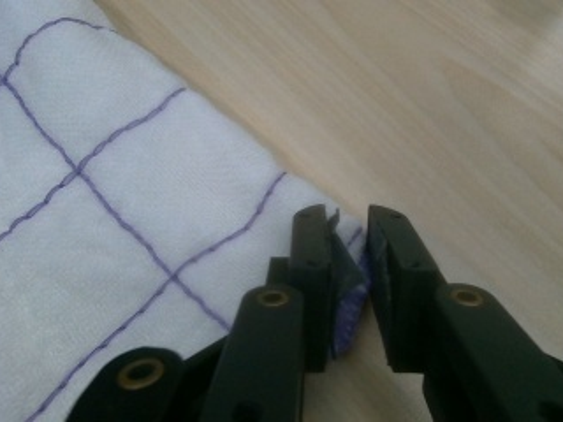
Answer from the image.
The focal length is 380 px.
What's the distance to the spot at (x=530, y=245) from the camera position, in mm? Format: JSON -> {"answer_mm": 110}
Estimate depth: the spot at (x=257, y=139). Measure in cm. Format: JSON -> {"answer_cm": 13.1}
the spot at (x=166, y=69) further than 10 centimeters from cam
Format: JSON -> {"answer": true}
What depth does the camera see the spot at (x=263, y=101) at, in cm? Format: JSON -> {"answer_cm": 13.7}
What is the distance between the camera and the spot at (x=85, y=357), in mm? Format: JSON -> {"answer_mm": 101}
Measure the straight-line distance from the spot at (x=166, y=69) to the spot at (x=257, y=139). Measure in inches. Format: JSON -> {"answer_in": 1.8}
